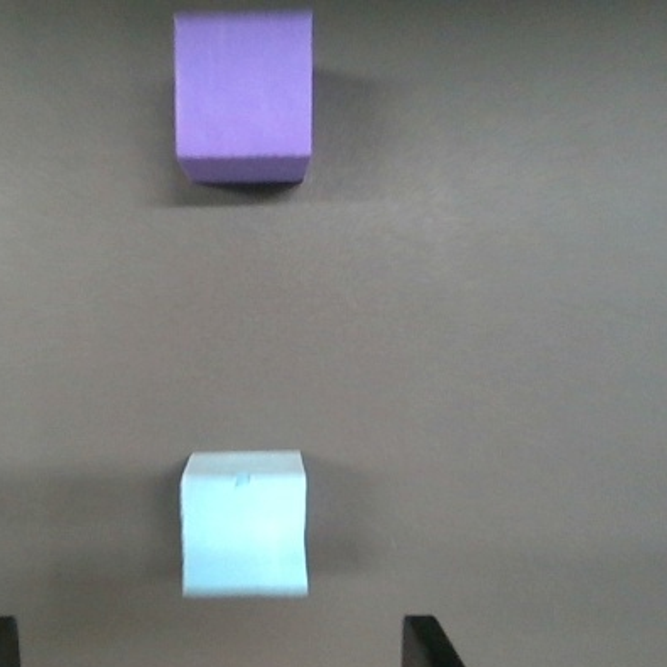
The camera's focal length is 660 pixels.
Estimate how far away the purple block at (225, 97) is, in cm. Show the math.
Real size ≈ 6.1 cm
Endpoints: (176, 97), (311, 97)
Size in pixels = 311 − 176 = 135 px
Depth = focal length × real size ÷ size in pixels = 660 × 6.1 ÷ 135 = 29.8 cm
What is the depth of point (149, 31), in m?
0.345
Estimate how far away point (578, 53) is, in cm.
33.8
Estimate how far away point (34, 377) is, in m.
0.374
